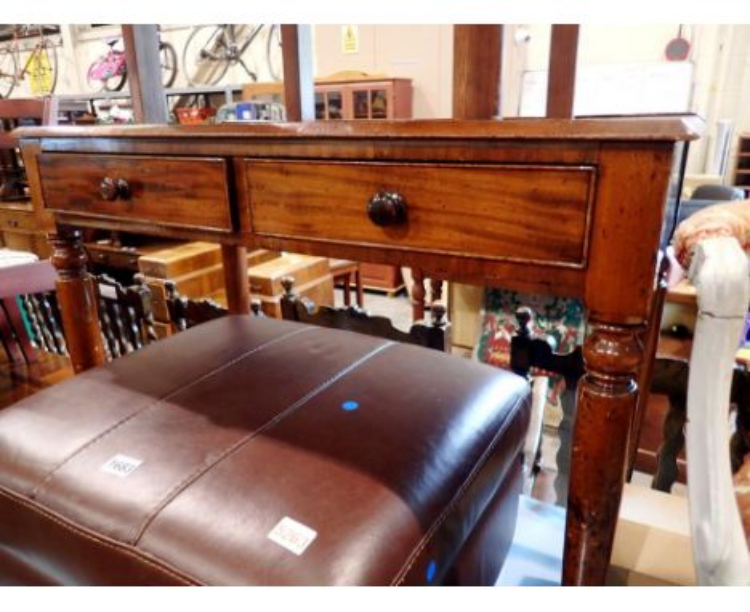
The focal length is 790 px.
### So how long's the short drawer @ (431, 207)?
15.7 inches

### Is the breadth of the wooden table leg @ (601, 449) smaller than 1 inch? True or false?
false

